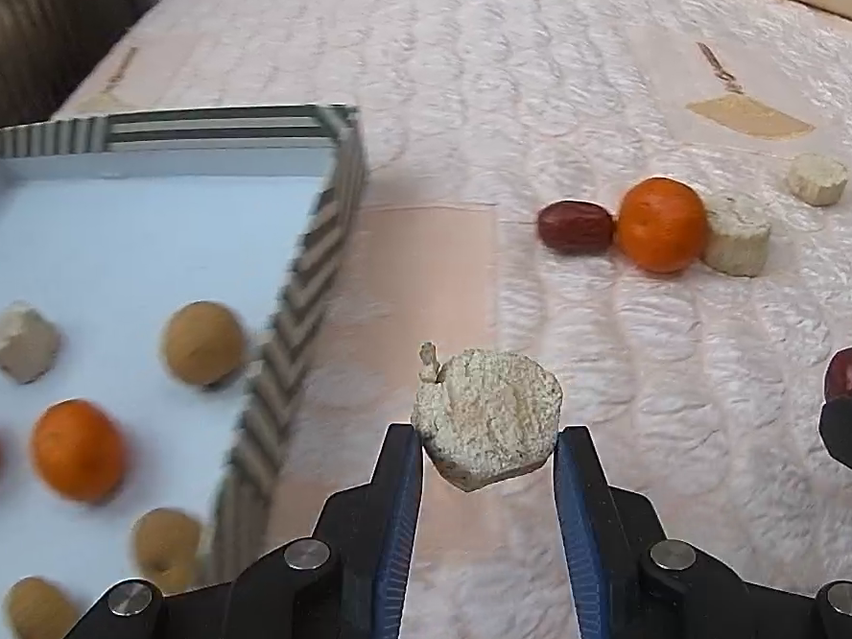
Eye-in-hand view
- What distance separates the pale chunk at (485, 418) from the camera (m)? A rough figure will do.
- It's roughly 0.12 m from the lens.
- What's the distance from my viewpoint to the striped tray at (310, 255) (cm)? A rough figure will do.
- Looks like 18 cm.
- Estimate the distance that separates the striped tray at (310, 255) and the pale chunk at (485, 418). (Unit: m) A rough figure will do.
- Just about 0.09 m.
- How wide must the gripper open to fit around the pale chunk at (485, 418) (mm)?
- Close to 31 mm.
